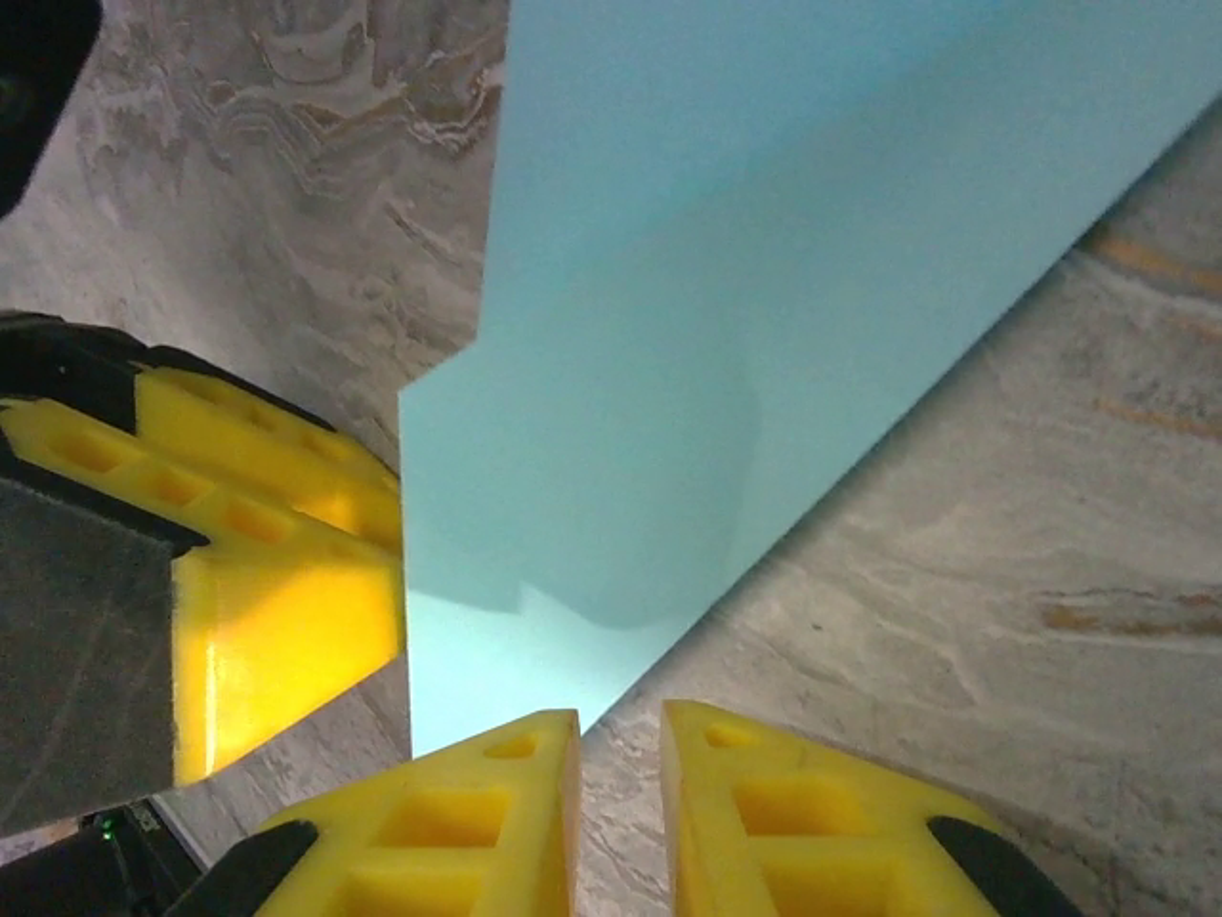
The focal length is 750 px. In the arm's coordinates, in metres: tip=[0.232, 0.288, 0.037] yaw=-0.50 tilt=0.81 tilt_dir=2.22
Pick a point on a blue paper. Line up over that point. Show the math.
Blue paper: at (770, 209)
Going straight down, the gripper lands at: (721, 686)
Gap right in the picture ≈ 0.010 m
Gap up in the picture ≈ 0.065 m
Picture right, in the arm's axes = (cos(yaw), sin(yaw)) = (cos(-0.50), sin(-0.50)) = (0.878, -0.479)
Picture up, in the arm's axes = (-sin(yaw), cos(yaw)) = (0.479, 0.878)
Move = gap right * picture right + gap up * picture up = 0.010 * (0.878, -0.479) + 0.065 * (0.479, 0.878) = (0.040, 0.052) m
Target = tip + move = (0.232, 0.288) + (0.040, 0.052) = (0.272, 0.340) m
Distance to move = sqrt(0.040^2 + 0.052^2) = 0.066 m
Lined up before the move (within 0.02 m)? 0.066 >= 0.02, so no
